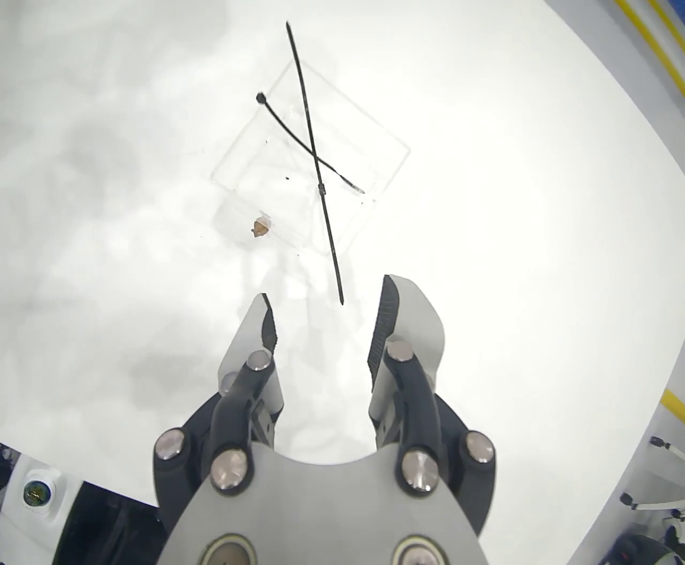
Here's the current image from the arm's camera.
what is distance of the point at column 567, row 358 to the camera
(in m) -> ~0.269 m.
Quick check: how far is the point at column 375, row 256 from the white table near column 509, row 214? (in m) -> ~0.143 m.
How far does the camera sit from the white table near column 509, row 214? (in m) -> ~0.244 m.
Distance of the point at column 225, row 38 from camera < 0.11 m? Reply YES or NO. -> NO.
Guess how far the point at column 156, row 120 is from the lens. (in m) -> ~0.180 m.
Give the depth of the point at column 354, row 128 relative to the camera. (in m) -> ~0.209 m.
